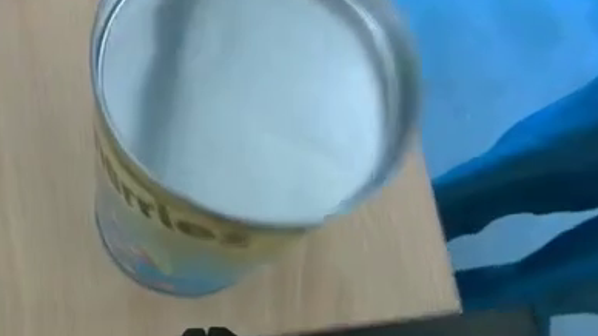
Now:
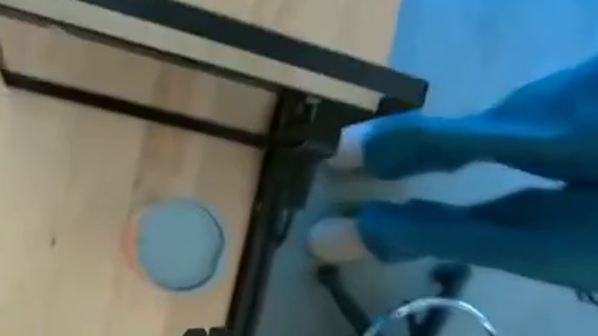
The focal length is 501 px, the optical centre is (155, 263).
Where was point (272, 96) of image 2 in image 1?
hidden
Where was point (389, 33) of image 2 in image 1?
[430, 235]
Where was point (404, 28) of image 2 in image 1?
hidden
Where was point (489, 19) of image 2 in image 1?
[441, 80]
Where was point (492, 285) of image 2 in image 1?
[580, 326]
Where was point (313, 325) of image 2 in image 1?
out of view
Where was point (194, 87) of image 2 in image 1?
hidden
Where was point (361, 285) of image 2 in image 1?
out of view
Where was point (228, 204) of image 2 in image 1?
out of view
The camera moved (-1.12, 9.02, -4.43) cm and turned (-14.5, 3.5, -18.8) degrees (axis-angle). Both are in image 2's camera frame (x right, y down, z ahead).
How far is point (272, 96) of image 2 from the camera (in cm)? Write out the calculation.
In image 1: hidden, so can't triangulate
Depth ~ 39.6 cm
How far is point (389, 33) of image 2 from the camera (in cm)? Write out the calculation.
In image 1: (430, 235)
Lens distortion: small
Corrected for the turn = (430, 235) rotated by (14.5, -3.5, 18.8) degrees = (413, 195)
Parallax in y = 195 - 33 = 162 px
Pixels from centre = 195 - 263 = -68 px
Depth = (focal length * move down - pixels from centre * move ahead) / parallax = (501 * 9.02 - (-68) * (-4.43)) / 162 = (4519.02 - 301.24) / 162 = 4217.78 / 162 = 26.0 cm
